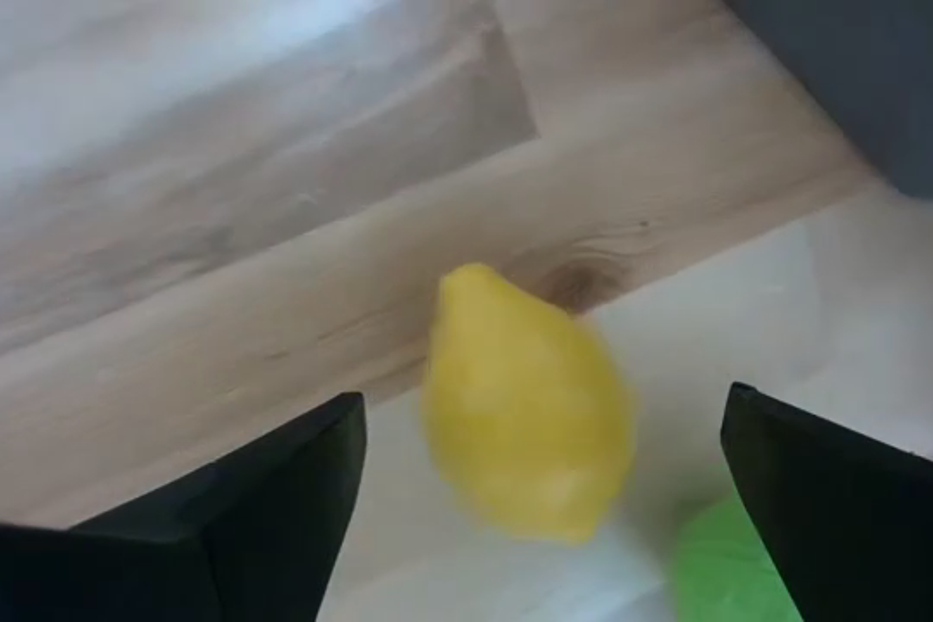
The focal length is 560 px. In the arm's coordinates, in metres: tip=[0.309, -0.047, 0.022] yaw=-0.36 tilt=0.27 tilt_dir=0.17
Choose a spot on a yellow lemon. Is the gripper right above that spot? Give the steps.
Yellow lemon: pixel (526, 424)
Spot straight below the gripper: (540, 414)
Gap right in the picture ≈ -0.004 m
Gap up in the picture ≈ 0.000 m
Picture right, in the arm's axes = (cos(yaw), sin(yaw)) = (cos(-0.36), sin(-0.36)) = (0.936, -0.352)
Picture up, in the arm's axes = (-sin(yaw), cos(yaw)) = (0.352, 0.936)
Move = gap right * picture right + gap up * picture up = -0.004 * (0.936, -0.352) + 0.000 * (0.352, 0.936) = (-0.004, 0.001) m
Goal = tip + move = (0.309, -0.047) + (-0.004, 0.001) = (0.305, -0.046) m
Distance to move = sqrt((-0.004)^2 + 0.001^2) = 0.004 m
Lined up (within 0.02 m)? 0.004 < 0.02, so yes
